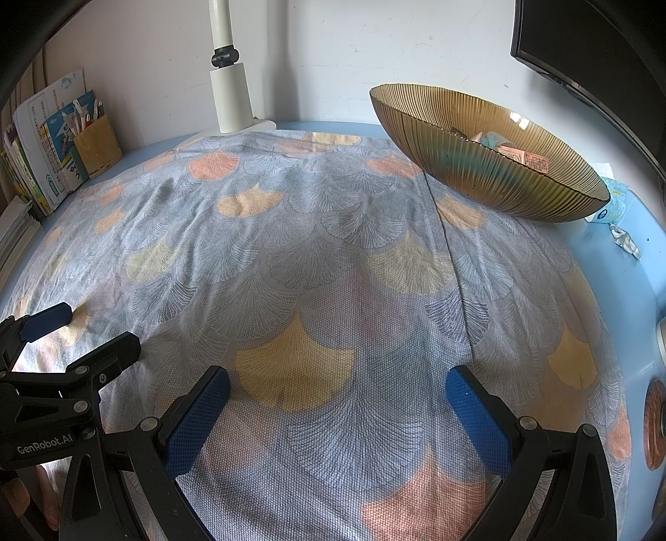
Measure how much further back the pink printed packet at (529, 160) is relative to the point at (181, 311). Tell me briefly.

Close to 46 mm.

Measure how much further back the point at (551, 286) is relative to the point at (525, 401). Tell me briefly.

Close to 44 mm.

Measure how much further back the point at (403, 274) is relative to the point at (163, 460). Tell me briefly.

Close to 99 mm.

